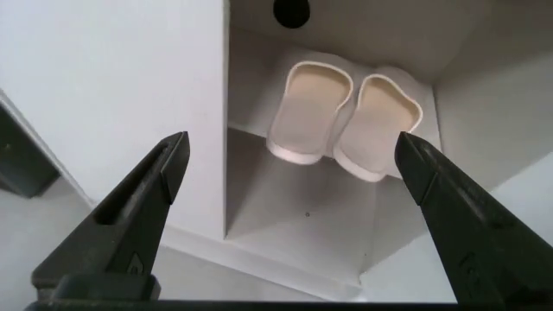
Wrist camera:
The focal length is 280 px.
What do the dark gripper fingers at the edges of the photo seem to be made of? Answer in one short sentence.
They seem to be made of black plastic.
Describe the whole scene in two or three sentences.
A camera looks down at a pale, open cabinet or shelf unit with a pair of light-coloured slippers resting inside it. Two black gripper fingers reach in from the lower left and lower right. A round dark hole shows in the panel near the top.
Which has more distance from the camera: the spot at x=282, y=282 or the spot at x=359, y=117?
the spot at x=282, y=282
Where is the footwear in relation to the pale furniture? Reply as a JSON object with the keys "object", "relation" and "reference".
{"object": "slippers", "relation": "in", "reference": "pale shelf unit"}
